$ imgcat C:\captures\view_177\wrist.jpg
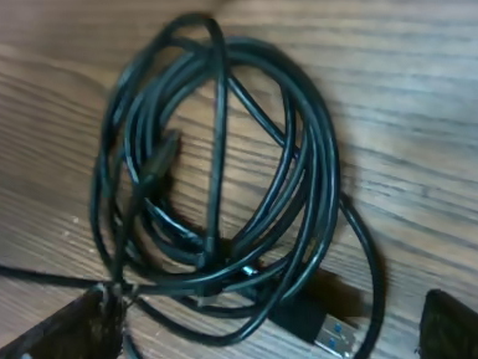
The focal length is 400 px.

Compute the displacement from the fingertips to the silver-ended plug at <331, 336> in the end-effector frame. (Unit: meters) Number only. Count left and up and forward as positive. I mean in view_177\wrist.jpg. (-0.022, -0.064, 0.049)
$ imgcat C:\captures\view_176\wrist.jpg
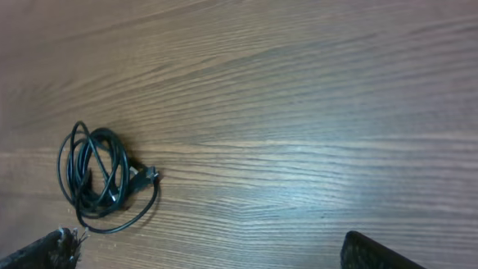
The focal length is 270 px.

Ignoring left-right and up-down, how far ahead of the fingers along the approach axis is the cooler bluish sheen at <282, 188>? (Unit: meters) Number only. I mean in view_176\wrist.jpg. 0.171
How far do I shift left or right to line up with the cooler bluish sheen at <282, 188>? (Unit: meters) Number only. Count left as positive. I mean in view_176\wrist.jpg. -0.074
